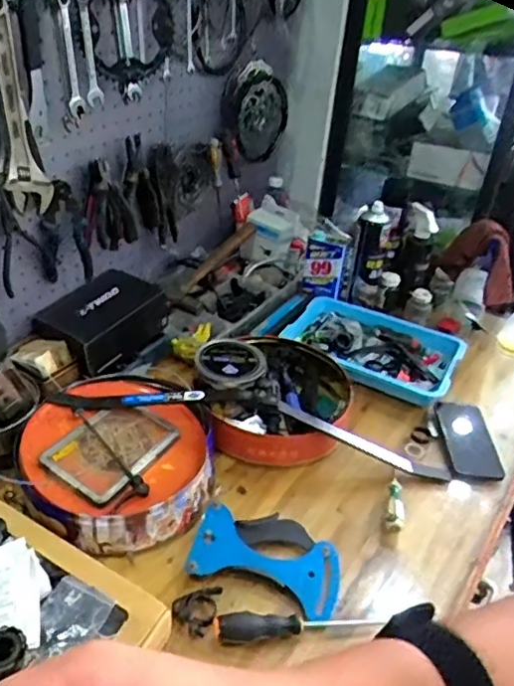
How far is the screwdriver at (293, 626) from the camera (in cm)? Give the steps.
Edges: (219, 640), (383, 620)
Actual size across the view ≈ 20.0 cm
Size in pixels = sqrt((383 - 219)^2 + (640 - 620)^2) = 165 px
Focal length ≈ 590 px
Depth = focal length * actual size / size in pixels = 590 * 20.0 / 165 = 71.5 cm
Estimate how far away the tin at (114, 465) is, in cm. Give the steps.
Edges: (16, 463), (214, 463)
Actual size across the view ≈ 29.9 cm
Size in pixels = 214 - 16 = 198 px
Depth = focal length * actual size / size in pixels = 590 * 29.9 / 198 = 89.1 cm
